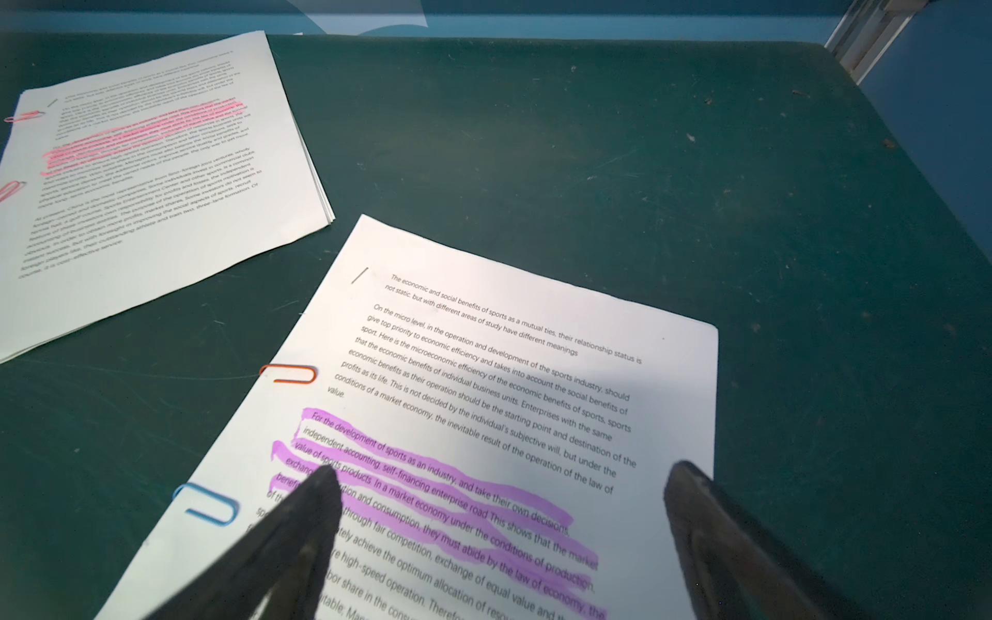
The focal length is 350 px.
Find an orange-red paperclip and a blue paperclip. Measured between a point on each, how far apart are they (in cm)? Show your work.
Orange-red paperclip: at (290, 374), depth ~ 17.9 cm
Blue paperclip: at (206, 504), depth ~ 15.0 cm
Gap across the image ~ 4.9 cm
Depth gap = 17.9 - 15.0 = 2.9 cm
Straight-line distance = sqrt(gap across the image**2 + depth gap**2) = sqrt(4.9**2 + 2.9**2) = 5.7 cm
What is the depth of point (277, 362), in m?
0.18
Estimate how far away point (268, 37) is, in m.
0.37
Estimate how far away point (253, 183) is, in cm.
25.3
